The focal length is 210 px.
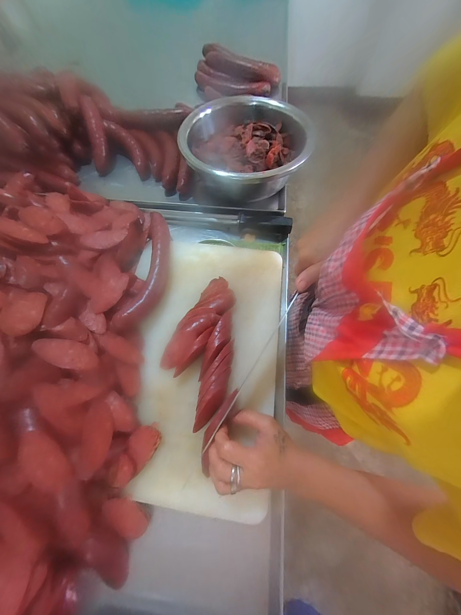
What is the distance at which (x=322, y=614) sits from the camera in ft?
2.630

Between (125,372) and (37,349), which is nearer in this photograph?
(37,349)

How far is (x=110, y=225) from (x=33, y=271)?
0.538 feet

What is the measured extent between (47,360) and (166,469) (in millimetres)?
225

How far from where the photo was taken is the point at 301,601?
81.4 centimetres

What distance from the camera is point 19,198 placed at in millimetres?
435

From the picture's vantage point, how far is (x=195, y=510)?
0.291 m

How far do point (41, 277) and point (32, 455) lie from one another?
263 mm

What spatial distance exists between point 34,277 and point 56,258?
0.153 ft

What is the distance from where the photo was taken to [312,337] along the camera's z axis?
289 mm

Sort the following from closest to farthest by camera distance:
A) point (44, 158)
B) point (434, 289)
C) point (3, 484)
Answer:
1. point (434, 289)
2. point (3, 484)
3. point (44, 158)

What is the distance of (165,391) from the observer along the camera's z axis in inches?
13.80

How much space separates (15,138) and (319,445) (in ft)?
3.695

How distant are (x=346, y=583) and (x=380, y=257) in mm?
1413

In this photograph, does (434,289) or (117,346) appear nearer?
(434,289)

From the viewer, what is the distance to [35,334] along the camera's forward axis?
0.304 m

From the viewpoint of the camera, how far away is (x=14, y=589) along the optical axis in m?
0.228

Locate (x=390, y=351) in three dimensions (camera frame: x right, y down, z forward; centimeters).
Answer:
(13.1, 3.6, 17.6)

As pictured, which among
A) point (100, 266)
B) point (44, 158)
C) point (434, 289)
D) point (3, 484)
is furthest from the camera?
point (44, 158)

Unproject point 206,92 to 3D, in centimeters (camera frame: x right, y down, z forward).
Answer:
(-8.2, -73.7, 73.4)

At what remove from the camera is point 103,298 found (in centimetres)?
37.9

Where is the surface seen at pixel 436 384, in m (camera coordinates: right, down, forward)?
(0.142, 0.053, 0.148)

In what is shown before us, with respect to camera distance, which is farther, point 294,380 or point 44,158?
point 44,158
